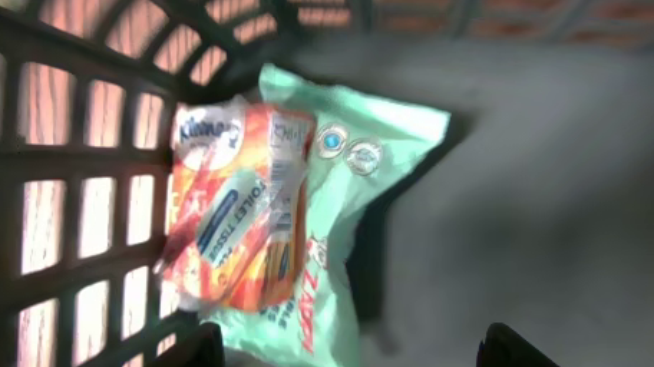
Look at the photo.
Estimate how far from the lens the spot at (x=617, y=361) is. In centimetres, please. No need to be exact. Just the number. 20
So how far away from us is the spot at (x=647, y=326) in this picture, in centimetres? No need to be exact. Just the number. 19
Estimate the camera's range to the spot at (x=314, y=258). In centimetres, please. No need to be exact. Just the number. 18
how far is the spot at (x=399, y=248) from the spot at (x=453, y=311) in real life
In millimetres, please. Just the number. 38
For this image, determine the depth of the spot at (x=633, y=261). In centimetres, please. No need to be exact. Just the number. 19
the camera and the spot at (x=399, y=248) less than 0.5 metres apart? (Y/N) Y
